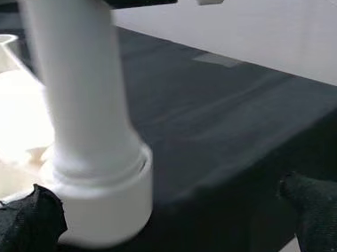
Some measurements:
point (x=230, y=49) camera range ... 562 millimetres.
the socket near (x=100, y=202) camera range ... 180 millimetres.
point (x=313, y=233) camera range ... 89 millimetres.
